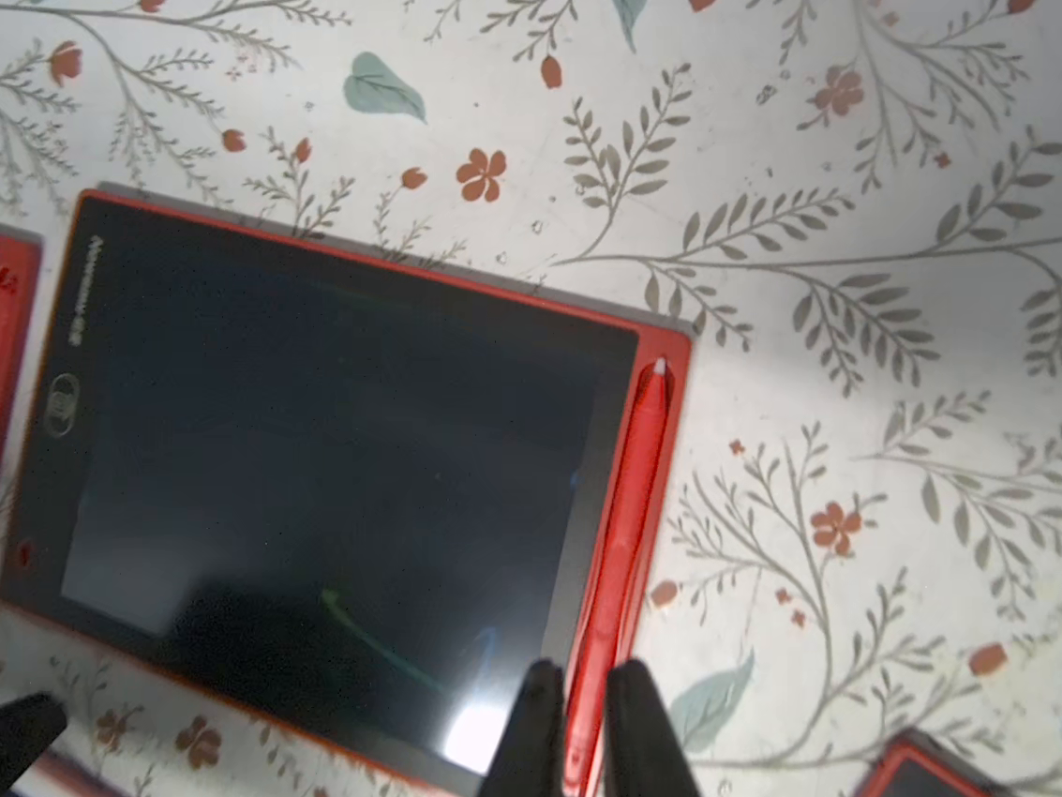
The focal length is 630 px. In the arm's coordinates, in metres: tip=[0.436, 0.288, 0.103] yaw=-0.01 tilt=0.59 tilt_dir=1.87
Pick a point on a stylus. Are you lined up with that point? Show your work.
Stylus: at (630, 507)
Going straight down, the gripper lands at: (662, 558)
Offset right in the image: about -0.008 m
Offset up in the image: about 0.014 m
Image right, in the arm's axes = (cos(yaw), sin(yaw)) = (cos(-0.01), sin(-0.01)) = (1.000, -0.010)
Image up, in the arm's axes = (-sin(yaw), cos(yaw)) = (0.010, 1.000)
Move = offset right * image right + offset up * image up = -0.008 * (1.000, -0.010) + 0.014 * (0.010, 1.000) = (-0.008, 0.014) m
Goal = tip + move = (0.436, 0.288) + (-0.008, 0.014) = (0.428, 0.302) m
Distance to move = sqrt((-0.008)^2 + 0.014^2) = 0.016 m
Lined up (within 0.02 m)? 0.016 < 0.02, so yes
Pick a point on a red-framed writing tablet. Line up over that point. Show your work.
Red-framed writing tablet: at (327, 487)
Going straight down, the gripper lands at: (662, 558)
Offset right in the image: about -0.107 m
Offset up in the image: about 0.016 m
Image right, in the arm's axes = (cos(yaw), sin(yaw)) = (cos(-0.01), sin(-0.01)) = (1.000, -0.010)
Image up, in the arm's axes = (-sin(yaw), cos(yaw)) = (0.010, 1.000)
Move = offset right * image right + offset up * image up = -0.107 * (1.000, -0.010) + 0.016 * (0.010, 1.000) = (-0.107, 0.017) m
Goal = tip + move = (0.436, 0.288) + (-0.107, 0.017) = (0.329, 0.305) m
Distance to move = sqrt((-0.107)^2 + 0.017^2) = 0.108 m
Lined up already (within 0.02 m)? 0.108 >= 0.02, so no
